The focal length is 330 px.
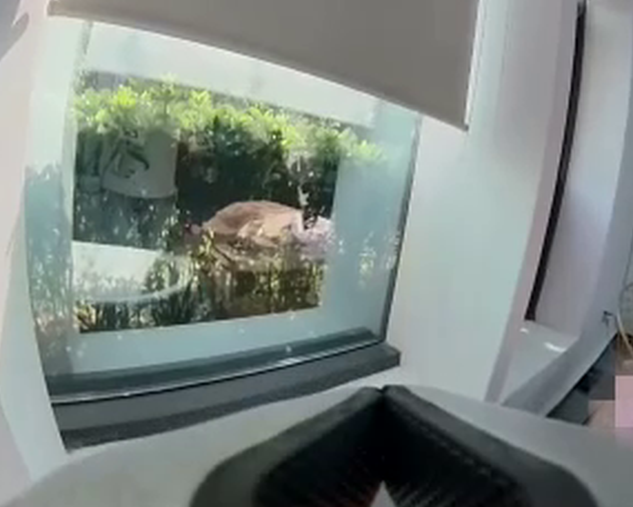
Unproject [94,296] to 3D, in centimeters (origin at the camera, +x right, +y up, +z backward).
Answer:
(-42.2, -8.6, -60.0)

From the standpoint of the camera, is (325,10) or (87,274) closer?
(325,10)

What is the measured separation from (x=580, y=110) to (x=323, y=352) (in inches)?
55.41

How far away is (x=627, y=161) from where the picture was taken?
1033 millimetres

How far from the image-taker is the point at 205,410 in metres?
0.659

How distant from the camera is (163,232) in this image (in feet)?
2.063

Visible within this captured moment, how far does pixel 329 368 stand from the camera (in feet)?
2.747

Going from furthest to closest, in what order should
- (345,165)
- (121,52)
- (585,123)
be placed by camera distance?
(585,123) → (345,165) → (121,52)

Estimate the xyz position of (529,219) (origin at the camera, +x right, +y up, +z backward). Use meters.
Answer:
(0.430, 0.066, -0.590)

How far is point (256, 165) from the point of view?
676mm

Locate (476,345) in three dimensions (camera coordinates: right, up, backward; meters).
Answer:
(0.365, -0.223, -0.714)

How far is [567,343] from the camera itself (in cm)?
110.5

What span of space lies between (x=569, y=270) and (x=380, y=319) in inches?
35.65

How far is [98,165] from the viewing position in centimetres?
53.9

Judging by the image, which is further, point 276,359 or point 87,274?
point 276,359

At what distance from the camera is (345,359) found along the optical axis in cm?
88.6

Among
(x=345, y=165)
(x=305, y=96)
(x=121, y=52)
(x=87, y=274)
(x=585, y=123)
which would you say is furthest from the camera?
(x=585, y=123)

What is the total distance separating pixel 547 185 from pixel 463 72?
12.52 inches

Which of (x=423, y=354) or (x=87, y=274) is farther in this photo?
(x=423, y=354)

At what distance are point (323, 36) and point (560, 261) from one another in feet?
4.411

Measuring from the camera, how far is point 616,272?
1360 mm

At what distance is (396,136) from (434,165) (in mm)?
130

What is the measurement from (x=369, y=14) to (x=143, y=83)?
41.0 centimetres
